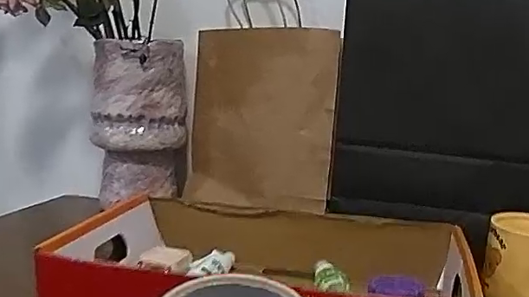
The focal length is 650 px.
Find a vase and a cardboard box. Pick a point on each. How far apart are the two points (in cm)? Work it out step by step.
Vase: at (137, 80), depth ≈ 81.8 cm
Cardboard box: at (93, 292), depth ≈ 46.3 cm
Gap in the image plane ≈ 21.8 cm
Depth gap = 81.8 - 46.3 = 35.5 cm
Straight-line distance = √(gap in the image plane² + depth gap²) = √(21.8² + 35.5²) = 41.7 cm
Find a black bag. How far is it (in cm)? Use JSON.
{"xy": [445, 80], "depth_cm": 69.6}
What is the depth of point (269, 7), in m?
0.862
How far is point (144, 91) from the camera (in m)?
0.822
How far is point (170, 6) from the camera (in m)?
0.912
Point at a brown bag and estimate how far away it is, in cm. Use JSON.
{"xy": [267, 85], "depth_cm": 81.9}
